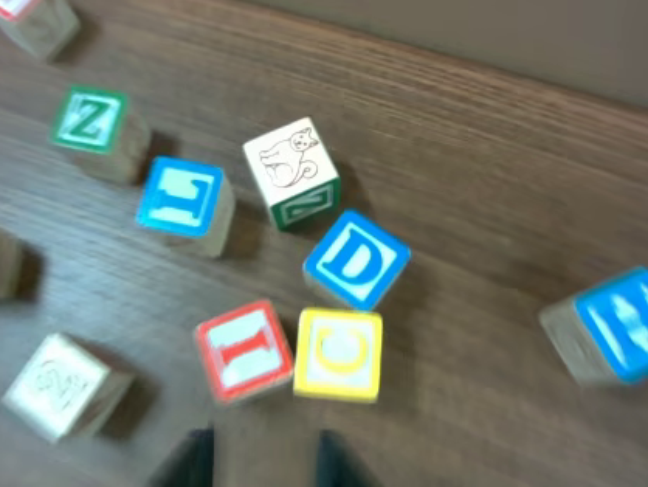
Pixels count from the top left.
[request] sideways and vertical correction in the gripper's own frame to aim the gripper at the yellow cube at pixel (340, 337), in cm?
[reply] 2.7 cm right / 2.7 cm down
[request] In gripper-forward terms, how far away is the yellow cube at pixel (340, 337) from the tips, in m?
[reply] 0.083 m
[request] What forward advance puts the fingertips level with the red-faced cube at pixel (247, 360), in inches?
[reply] 3.2 in
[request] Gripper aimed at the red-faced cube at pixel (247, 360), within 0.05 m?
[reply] yes
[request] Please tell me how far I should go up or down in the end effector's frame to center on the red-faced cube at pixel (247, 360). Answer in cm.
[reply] 3.6 cm down
